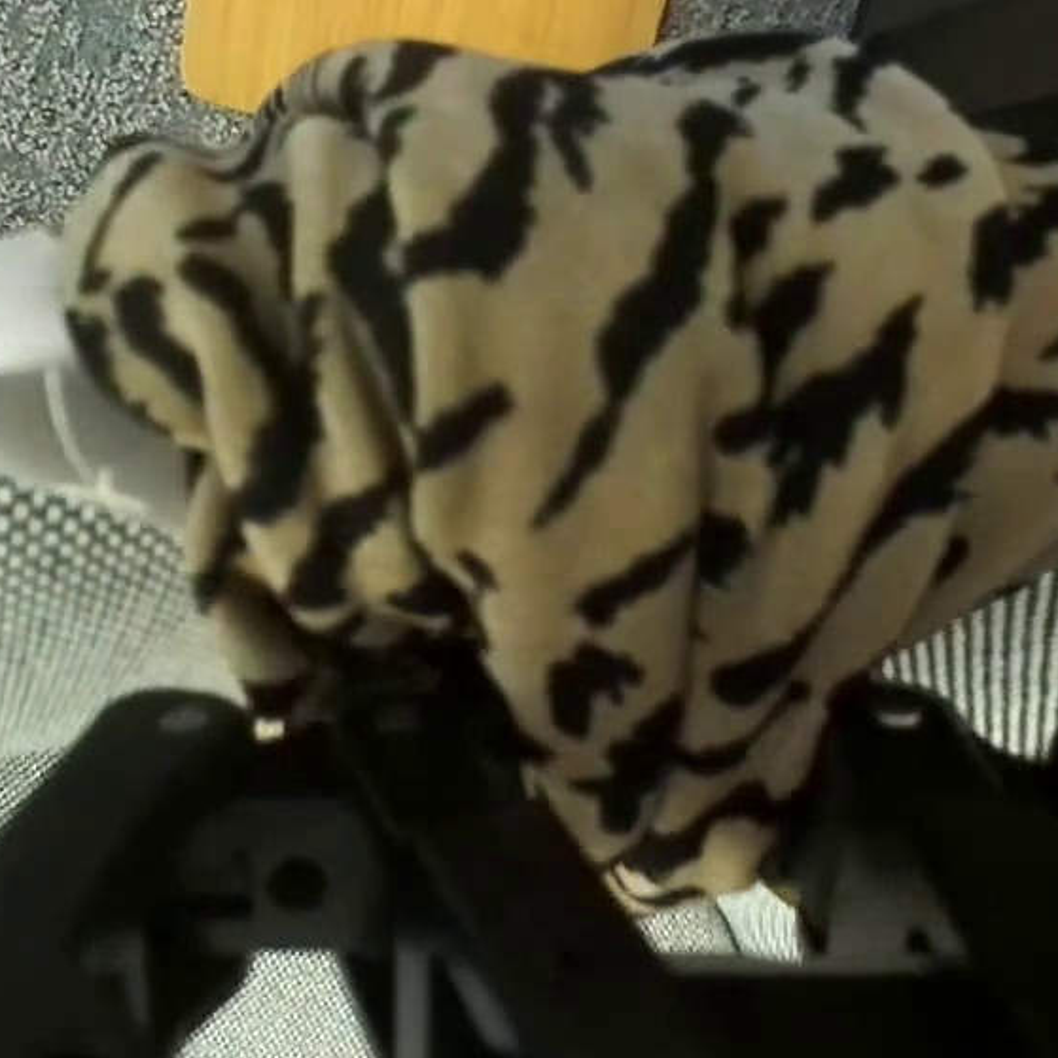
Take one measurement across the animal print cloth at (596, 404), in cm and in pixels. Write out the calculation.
True size ≈ 6.8 cm
Edges: (434, 642), (846, 40)
Size in pixels = √((846 - 434)² + (642 - 40)²) = 729 px
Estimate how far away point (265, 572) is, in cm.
11.5
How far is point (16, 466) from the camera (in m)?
0.118
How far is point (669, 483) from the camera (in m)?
0.107
